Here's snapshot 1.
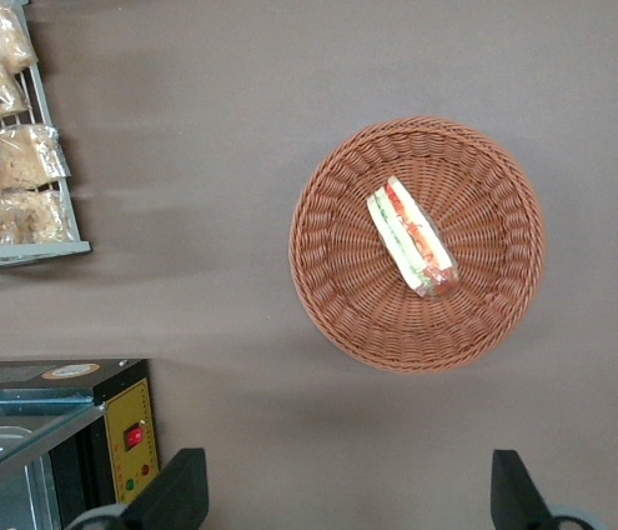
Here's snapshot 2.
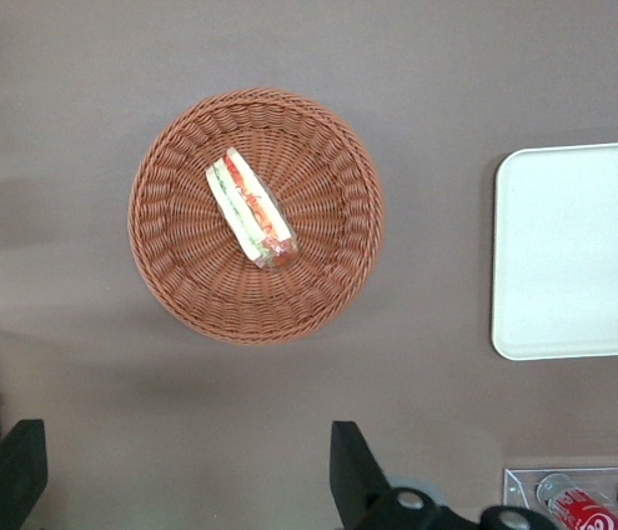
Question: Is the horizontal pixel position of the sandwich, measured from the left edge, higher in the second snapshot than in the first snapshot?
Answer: no

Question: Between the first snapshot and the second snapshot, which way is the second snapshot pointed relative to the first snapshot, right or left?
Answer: right

